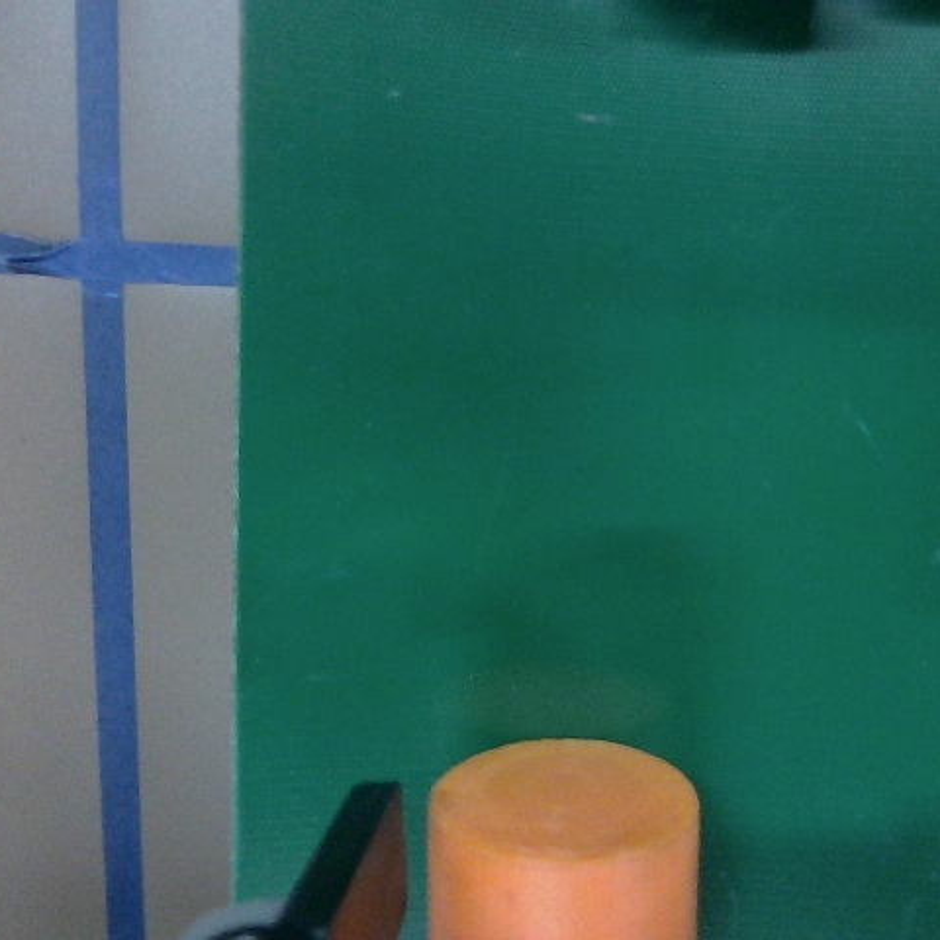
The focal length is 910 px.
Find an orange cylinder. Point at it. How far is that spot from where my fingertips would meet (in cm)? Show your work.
Where the fingertips would meet: pixel (674, 798), depth: about 16.0 cm
Orange cylinder: pixel (561, 841), depth: about 14.3 cm
Forward = object depth - fingertip depth = 14.3 - 16.0 = -1.7 cm
Right of the fingertips: about -1.9 cm
Down from the fingertips: about 0.1 cm
Total distance = sqrt(forward^2 + right^2 + down^2) = sqrt((-1.7)^2 + (-1.9)^2 + 0.1^2) = 2.6 cm
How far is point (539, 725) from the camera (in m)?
0.17
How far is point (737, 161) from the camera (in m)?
0.16
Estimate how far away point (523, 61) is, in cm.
15.7
